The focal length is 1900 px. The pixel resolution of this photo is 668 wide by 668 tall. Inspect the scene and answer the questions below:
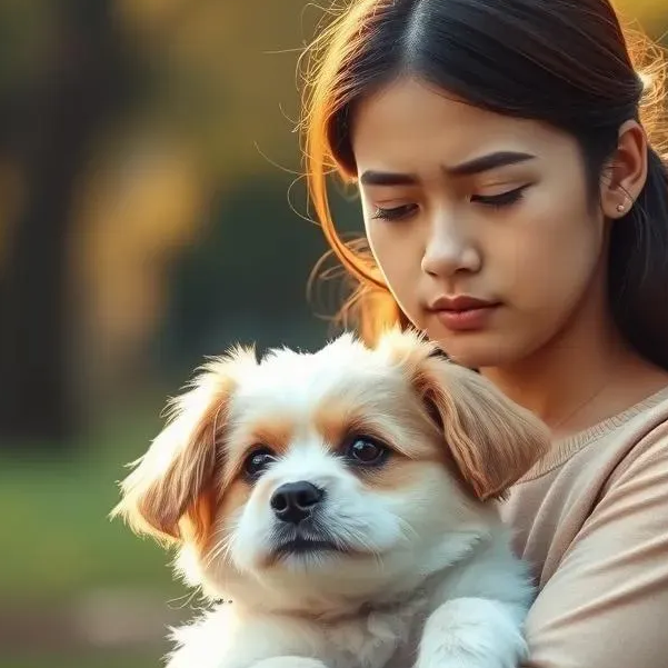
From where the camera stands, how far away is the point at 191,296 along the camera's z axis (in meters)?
43.3

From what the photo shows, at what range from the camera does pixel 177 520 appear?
325 centimetres

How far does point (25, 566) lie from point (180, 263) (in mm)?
25488

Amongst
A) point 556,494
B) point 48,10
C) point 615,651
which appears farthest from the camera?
point 48,10

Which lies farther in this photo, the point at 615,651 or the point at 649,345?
the point at 649,345

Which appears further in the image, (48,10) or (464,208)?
(48,10)

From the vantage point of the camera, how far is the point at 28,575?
16.8 metres

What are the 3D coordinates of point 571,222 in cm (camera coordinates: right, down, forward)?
(41, -19, 327)

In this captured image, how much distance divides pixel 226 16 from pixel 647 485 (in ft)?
89.2

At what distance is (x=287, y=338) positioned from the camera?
40252mm

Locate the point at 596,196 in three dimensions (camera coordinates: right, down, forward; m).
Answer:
(0.47, -0.25, 3.38)

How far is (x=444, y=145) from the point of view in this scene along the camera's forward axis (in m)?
3.19

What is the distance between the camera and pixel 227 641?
323 centimetres

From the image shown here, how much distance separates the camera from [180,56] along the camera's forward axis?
105ft

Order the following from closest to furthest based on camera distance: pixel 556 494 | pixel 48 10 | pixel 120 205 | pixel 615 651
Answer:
pixel 615 651, pixel 556 494, pixel 48 10, pixel 120 205

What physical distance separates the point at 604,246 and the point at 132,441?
94.6 feet

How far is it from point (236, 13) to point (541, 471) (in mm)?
26724

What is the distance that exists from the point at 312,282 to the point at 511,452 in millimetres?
1651

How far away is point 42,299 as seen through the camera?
2832cm

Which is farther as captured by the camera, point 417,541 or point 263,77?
point 263,77

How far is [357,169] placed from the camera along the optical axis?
350 cm

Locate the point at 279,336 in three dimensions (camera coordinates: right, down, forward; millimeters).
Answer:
(-1143, 48, 40104)

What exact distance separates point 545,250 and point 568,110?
0.83ft
